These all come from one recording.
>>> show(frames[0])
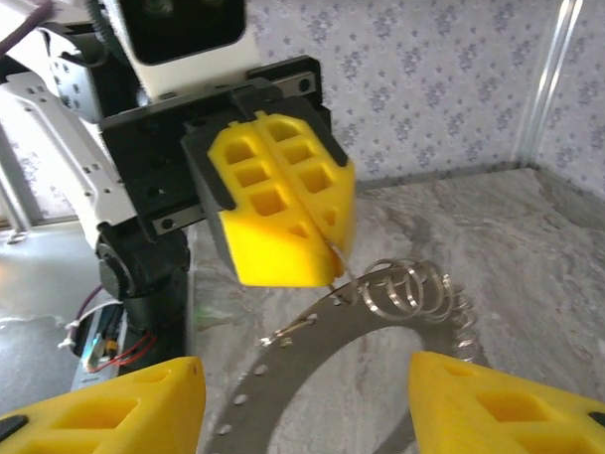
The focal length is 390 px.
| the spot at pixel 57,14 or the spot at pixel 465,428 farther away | The spot at pixel 57,14 |
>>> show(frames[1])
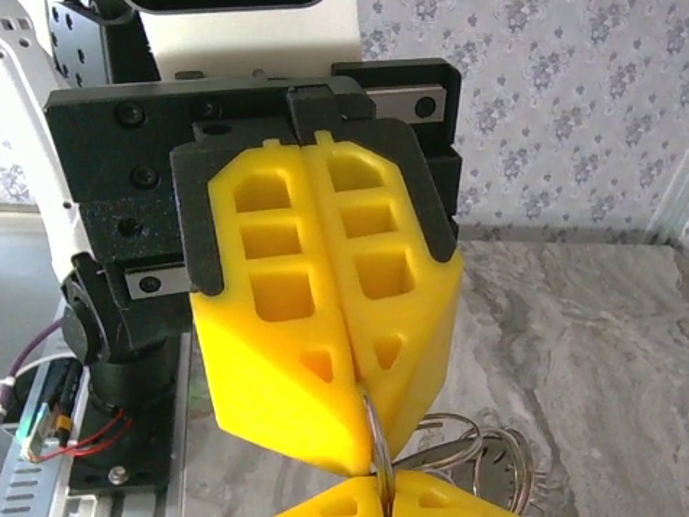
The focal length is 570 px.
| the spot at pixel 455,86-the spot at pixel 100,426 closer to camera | The spot at pixel 455,86 |
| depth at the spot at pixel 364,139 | 0.126 meters |
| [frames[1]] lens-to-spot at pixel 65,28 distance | 0.263 meters |
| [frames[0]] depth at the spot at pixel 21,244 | 0.640 meters |
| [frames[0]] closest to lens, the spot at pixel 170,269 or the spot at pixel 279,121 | The spot at pixel 279,121 |
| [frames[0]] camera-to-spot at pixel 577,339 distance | 0.442 meters |
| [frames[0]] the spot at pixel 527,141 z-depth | 0.850 meters |
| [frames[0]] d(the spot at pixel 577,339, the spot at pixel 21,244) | 0.816 meters |
